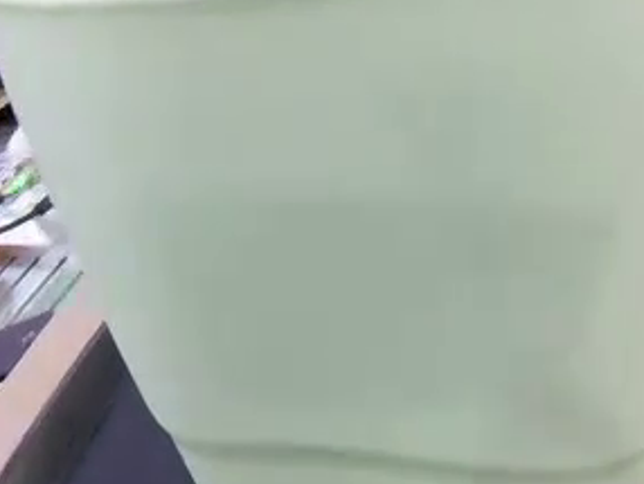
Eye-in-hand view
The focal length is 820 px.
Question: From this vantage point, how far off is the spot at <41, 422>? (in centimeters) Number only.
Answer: 27.8

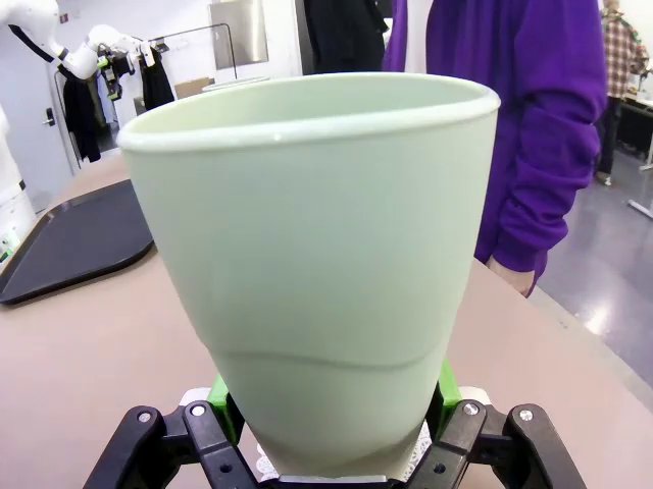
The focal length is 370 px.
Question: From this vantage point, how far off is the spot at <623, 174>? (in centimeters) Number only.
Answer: 296.1

